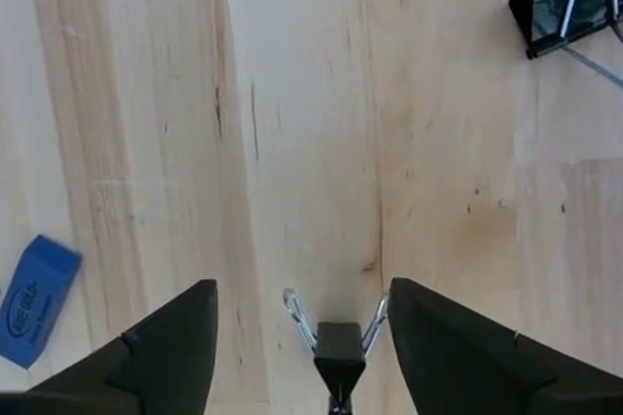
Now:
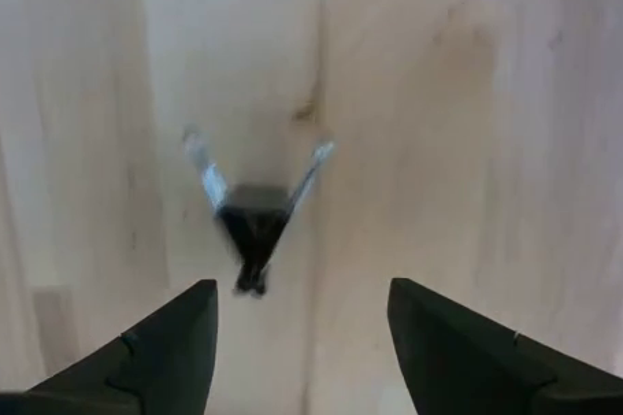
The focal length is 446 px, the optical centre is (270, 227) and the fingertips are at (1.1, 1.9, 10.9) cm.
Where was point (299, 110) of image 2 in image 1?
[364, 265]
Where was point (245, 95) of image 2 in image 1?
[324, 256]
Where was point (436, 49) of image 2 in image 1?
[468, 217]
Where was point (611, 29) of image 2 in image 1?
[609, 197]
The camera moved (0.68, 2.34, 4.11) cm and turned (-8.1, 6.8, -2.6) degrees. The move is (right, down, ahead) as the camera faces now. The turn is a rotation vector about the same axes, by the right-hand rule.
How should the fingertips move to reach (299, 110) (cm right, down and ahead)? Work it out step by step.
Match in image 1: (364, 265)
Lens distortion: small
Without the rotation = (364, 265) rotated by (8.1, -6.8, 2.6) degrees = (309, 205)
Disparity in y = 205 - 110 = 95 px
Pixels from centre = 205 - 227 = -22 px
Depth = (focal length · move down - pixels from centre · move ahead) / disparity = (446 · 2.34 - (-22) · 4.11) / 95 = (1043.64 - (-90.42)) / 95 = 1134.06 / 95 = 11.9 cm
Right of the camera = (x - centre x) · depth / focal length = (299 - 270) · 11.9 / 446 = 0.8 cm
Down from the camera = (y - centre y) · depth / focal length = (110 - 227) · 11.9 / 446 = -3.1 cm
From the fingertips = (right, down, depth) - fingertips = (0.8, -3.1, 11.9) - (1.1, 1.9, 10.9) = (-0.3, -5.0, 1.0) cm
Is that point where the fingertips would close? no
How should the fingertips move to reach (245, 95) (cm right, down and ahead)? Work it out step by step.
Match in image 1: (324, 256)
Lens distortion: small
Without the rotation = (324, 256) rotated by (8.1, -6.8, 2.6) degrees = (271, 194)
Disparity in y = 194 - 95 = 99 px
Pixels from centre = 194 - 227 = -33 px
Depth = (focal length · move down - pixels from centre · move ahead) / disparity = (446 · 2.34 - (-33) · 4.11) / 99 = (1043.64 - (-135.63)) / 99 = 1179.27 / 99 = 11.9 cm
Right of the camera = (x - centre x) · depth / focal length = (245 - 270) · 11.9 / 446 = -0.7 cm
Down from the camera = (y - centre y) · depth / focal length = (95 - 227) · 11.9 / 446 = -3.5 cm
From the fingertips = (right, down, depth) - fingertips = (-0.7, -3.5, 11.9) - (1.1, 1.9, 10.9) = (-1.8, -5.4, 1.0) cm
Is that point where the fingertips would close? no
